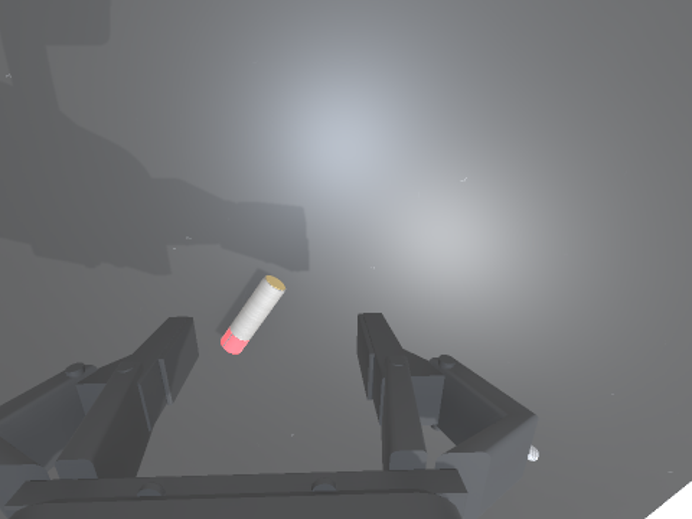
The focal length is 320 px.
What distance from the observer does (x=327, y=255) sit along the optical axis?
0.182m

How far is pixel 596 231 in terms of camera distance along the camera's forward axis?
0.652 ft

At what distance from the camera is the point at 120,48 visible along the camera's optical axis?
13.7 cm

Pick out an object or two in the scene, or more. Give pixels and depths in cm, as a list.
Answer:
- battery (253, 315): 17.3 cm

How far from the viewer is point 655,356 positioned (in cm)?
23.6

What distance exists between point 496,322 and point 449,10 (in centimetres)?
17.3

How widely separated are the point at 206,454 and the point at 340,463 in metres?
0.098

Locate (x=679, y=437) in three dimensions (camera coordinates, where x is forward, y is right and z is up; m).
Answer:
(0.266, 0.251, -0.135)

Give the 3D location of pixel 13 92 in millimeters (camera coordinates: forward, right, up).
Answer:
(136, -159, 79)

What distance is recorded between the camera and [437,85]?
16.1 cm

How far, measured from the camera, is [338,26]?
0.481 feet

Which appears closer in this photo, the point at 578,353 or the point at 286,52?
the point at 286,52

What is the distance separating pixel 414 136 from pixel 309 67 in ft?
0.204

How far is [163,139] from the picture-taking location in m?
0.151

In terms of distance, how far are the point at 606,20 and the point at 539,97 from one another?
0.041m

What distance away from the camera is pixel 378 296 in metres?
0.195

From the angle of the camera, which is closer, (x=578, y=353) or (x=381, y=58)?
(x=381, y=58)
